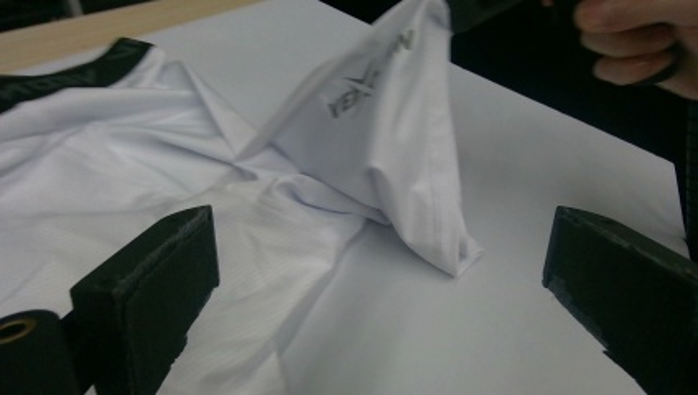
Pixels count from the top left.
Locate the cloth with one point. [387, 124]
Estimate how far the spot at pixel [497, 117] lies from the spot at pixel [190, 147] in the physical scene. about 12.0 in
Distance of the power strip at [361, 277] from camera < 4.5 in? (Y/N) I can't tell, because I don't see any power strip.
